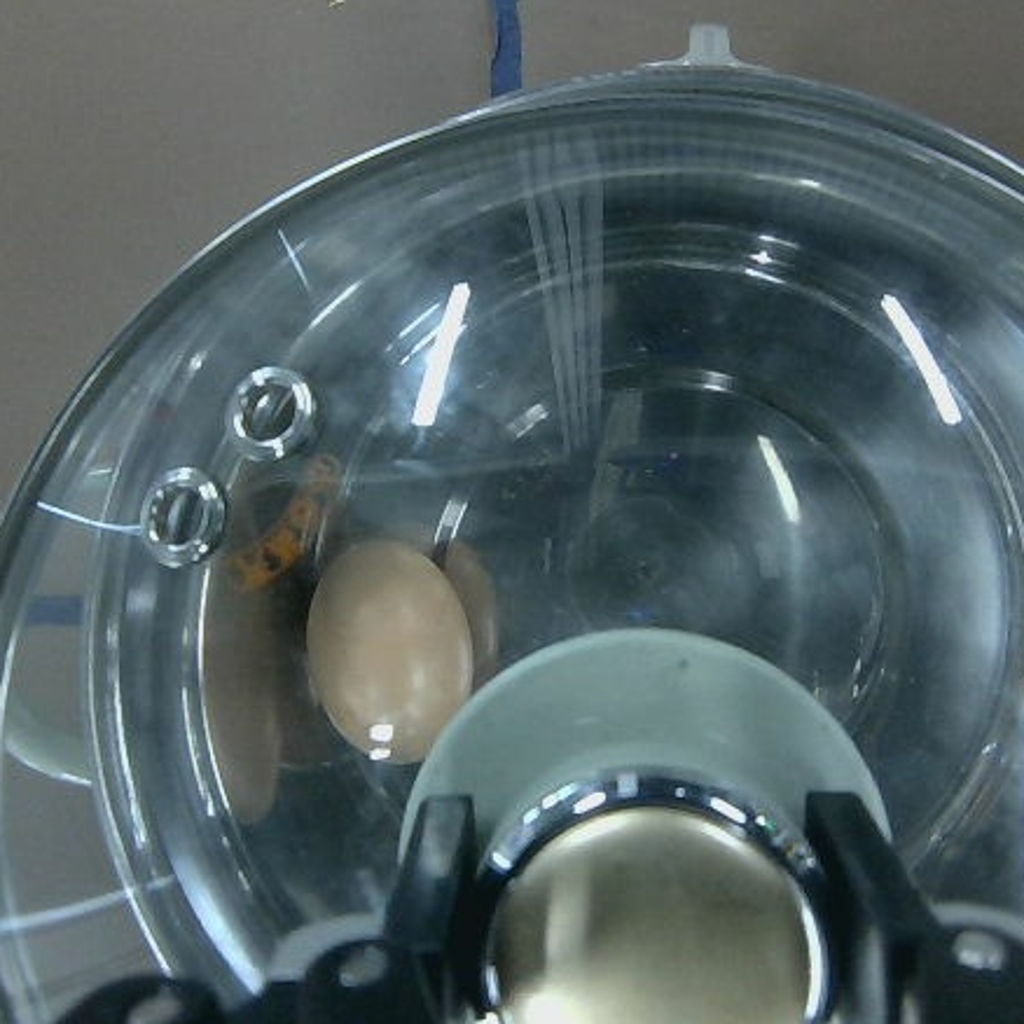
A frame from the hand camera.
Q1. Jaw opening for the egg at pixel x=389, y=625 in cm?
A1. 4.2 cm.

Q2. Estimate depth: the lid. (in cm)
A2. 28.6 cm.

